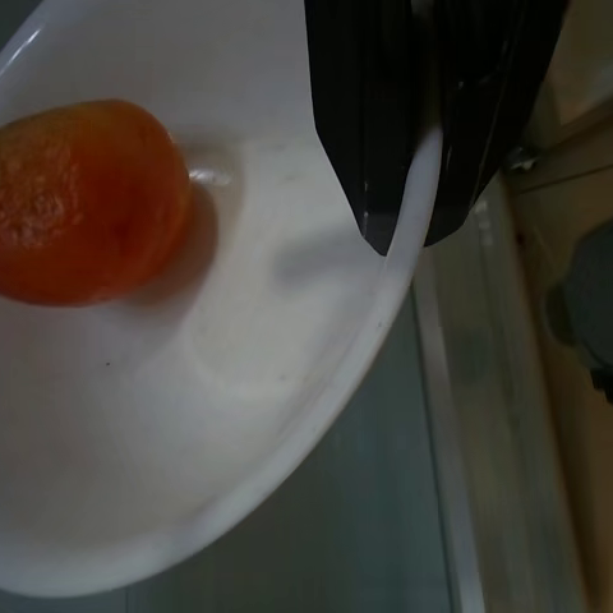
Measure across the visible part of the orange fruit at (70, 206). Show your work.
True size ≈ 4.9 cm
Endpoints: (70, 106), (70, 304)
Apparent size = 304 - 106 = 198 px
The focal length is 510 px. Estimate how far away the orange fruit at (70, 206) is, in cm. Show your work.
Distance from the camera = focal length * true size / apparent size = 510 * 4.9 / 198 = 12.6 cm
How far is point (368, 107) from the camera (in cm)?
6.5
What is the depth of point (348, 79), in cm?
6.4
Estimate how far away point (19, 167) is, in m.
0.115
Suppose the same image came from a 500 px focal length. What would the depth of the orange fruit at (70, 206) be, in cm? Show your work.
Distance from the camera = focal length * true size / apparent size = 500 * 4.9 / 198 = 12.4 cm
